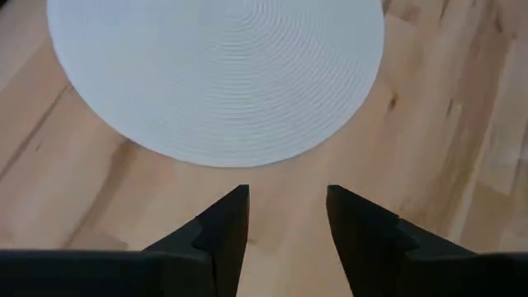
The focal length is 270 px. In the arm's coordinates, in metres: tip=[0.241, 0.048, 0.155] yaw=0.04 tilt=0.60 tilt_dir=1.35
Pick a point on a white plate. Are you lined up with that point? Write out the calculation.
White plate: pixel (214, 74)
Going straight down, the gripper lands at: (249, 207)
Gap right in the picture ≈ -0.039 m
Gap up in the picture ≈ 0.137 m
Picture right, in the arm's axes = (cos(yaw), sin(yaw)) = (cos(0.04), sin(0.04)) = (0.999, 0.040)
Picture up, in the arm's axes = (-sin(yaw), cos(yaw)) = (-0.040, 0.999)
Move = gap right × picture right + gap up × picture up = -0.039 × (0.999, 0.040) + 0.137 × (-0.040, 0.999) = (-0.044, 0.135) m
Target = tip + move = (0.241, 0.048) + (-0.044, 0.135) = (0.197, 0.183) m
Length of the move = √((-0.044)² + 0.135²) = 0.142 m
Lined up (within 0.02 m)? 0.142 ≥ 0.02, so no
